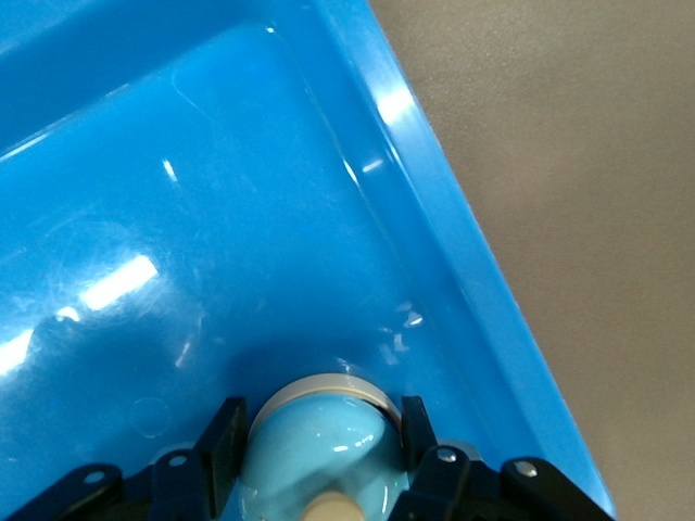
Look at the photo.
Which has more distance from the camera: the tray @ 197,250 or the light-blue bell @ 316,445? The tray.
Does pixel 151,437 sit beyond the 0.1 metres mark from the camera? Reply YES or NO. YES.
how far away is pixel 263,310 from the camera in this shot
Round it. Its depth is about 0.16 metres.
What's the depth of pixel 155,42 in this frame? Round it. 0.14 metres from the camera.
Pixel 518,483 and pixel 80,402: which one is nearer to the camera? Going with pixel 518,483.
Find the distance between pixel 308,200 and the camera. Round it. Its depth is about 0.15 metres.
Is it more than 0.078 metres from the camera to pixel 28,143? Reply YES or NO. YES.
